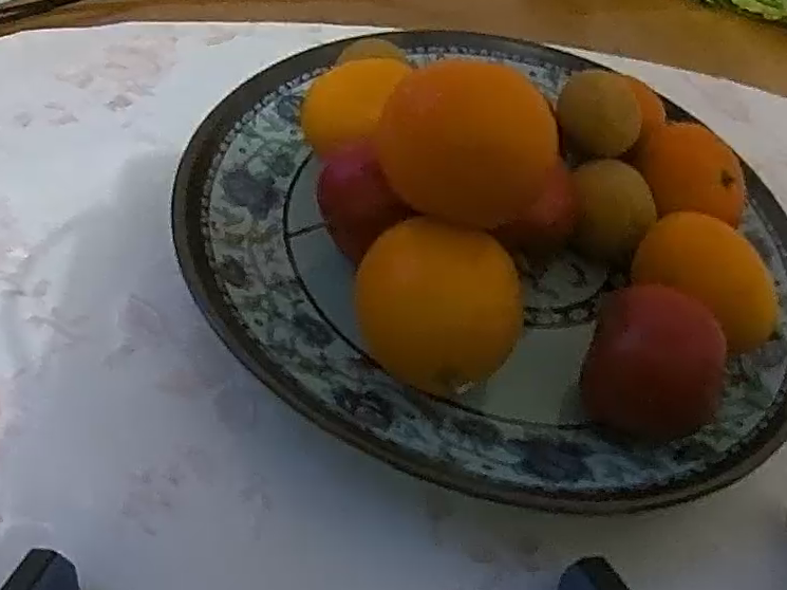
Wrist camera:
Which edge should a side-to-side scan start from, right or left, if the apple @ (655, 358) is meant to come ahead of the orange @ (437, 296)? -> right
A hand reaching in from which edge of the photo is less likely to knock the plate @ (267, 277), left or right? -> right
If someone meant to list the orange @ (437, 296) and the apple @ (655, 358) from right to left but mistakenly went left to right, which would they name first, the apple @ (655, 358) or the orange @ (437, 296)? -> the orange
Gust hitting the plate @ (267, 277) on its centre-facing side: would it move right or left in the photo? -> left
